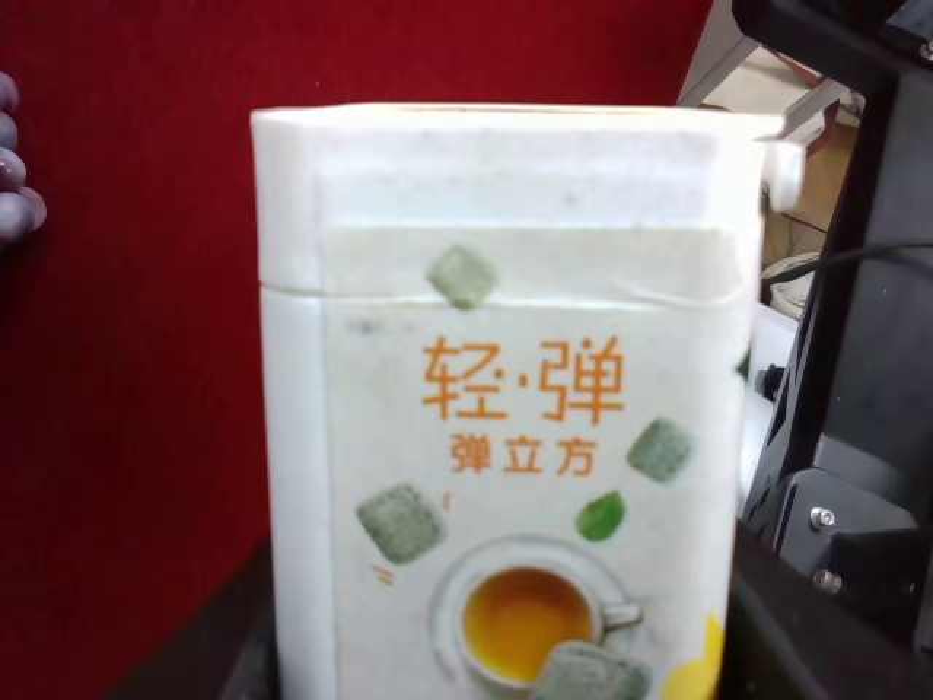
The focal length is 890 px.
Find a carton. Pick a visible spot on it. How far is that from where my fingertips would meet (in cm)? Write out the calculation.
Where the fingertips would meet: pixel (498, 559), depth ≈ 12.0 cm
Carton: pixel (509, 365), depth ≈ 7.4 cm
Forward = object depth - fingertip depth = 7.4 - 12.0 = -4.6 cm
Right of the fingertips ≈ 0.0 cm
Down from the fingertips ≈ -2.7 cm
Distance = √(forward² + right² + down²) = √((-4.6)² + 0.0² + (-2.7)²) = 5.3 cm
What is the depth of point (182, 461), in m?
0.358
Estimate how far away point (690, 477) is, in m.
0.076
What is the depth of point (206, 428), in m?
0.364
